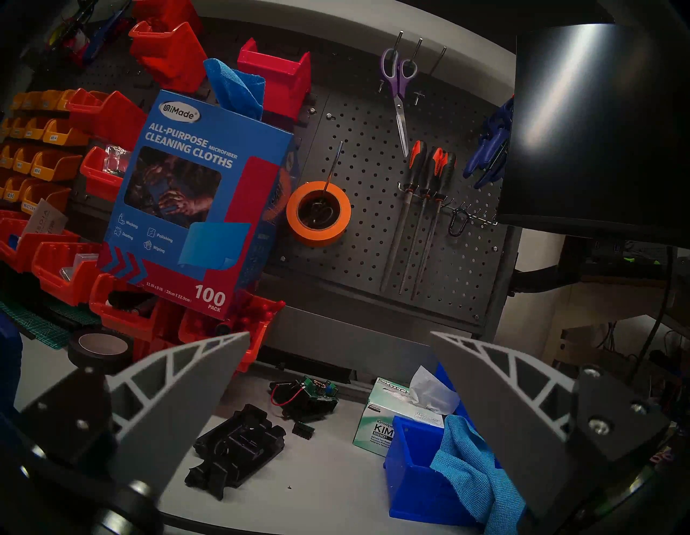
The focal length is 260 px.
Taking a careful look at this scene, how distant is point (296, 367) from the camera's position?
58.1 cm

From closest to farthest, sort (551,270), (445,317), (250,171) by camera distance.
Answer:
1. (250,171)
2. (551,270)
3. (445,317)

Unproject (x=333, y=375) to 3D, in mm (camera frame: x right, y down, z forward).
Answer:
(-17, 255, 594)

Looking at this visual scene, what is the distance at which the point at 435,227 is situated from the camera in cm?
51.8

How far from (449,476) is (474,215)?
1.539ft

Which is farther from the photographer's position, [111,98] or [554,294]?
[554,294]

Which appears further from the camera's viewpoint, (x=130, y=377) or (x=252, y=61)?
(x=252, y=61)

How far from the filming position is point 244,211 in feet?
0.974

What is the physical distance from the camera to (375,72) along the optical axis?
0.523 m

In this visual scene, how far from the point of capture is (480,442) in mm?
305

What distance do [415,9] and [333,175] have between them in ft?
2.132

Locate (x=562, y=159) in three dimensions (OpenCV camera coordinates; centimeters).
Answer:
(28.9, -13.8, 29.4)

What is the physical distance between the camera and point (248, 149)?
0.957 ft

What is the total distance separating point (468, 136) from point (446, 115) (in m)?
0.065

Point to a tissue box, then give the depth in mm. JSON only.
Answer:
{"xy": [387, 415], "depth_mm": 364}

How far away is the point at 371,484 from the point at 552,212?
412 mm

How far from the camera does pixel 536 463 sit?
0.050 meters

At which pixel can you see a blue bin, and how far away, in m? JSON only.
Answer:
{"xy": [414, 478], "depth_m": 0.243}

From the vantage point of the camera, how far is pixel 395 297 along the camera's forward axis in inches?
20.12
